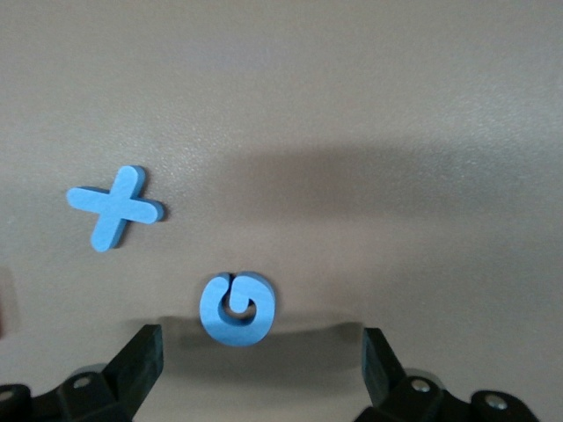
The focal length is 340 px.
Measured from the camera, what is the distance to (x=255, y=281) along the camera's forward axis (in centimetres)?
14.2

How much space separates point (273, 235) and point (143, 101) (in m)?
0.078

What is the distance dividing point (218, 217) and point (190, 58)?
0.066 meters

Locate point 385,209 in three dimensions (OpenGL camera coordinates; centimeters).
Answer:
(4.3, 0.2, -14.5)

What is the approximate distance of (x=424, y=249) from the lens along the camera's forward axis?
0.481 feet

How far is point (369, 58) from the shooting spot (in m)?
0.138

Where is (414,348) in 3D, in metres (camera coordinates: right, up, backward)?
(0.059, -0.060, -0.152)

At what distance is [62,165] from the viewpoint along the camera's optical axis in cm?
14.4

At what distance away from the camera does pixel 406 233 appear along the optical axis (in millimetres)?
146

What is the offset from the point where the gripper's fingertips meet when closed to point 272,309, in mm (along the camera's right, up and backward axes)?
(5, 23, 21)

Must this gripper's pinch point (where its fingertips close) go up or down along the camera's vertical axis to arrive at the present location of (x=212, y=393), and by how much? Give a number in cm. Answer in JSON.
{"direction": "down", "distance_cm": 2.0}

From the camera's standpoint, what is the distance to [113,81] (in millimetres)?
140

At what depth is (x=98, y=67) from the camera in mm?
139

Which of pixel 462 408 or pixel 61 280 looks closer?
pixel 462 408

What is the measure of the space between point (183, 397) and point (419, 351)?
0.110 m

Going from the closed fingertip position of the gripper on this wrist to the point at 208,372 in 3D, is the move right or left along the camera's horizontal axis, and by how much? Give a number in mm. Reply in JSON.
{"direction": "left", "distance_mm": 24}

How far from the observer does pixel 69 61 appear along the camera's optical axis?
139 mm

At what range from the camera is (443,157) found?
0.142 m

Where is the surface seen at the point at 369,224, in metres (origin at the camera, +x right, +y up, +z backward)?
(0.036, -0.004, -0.146)

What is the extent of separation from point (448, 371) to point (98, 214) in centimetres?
17.1

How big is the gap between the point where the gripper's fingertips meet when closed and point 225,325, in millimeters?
29

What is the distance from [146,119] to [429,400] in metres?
0.144

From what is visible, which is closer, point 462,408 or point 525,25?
point 462,408

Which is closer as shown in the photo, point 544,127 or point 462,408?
point 462,408

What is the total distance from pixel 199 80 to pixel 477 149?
0.391 ft
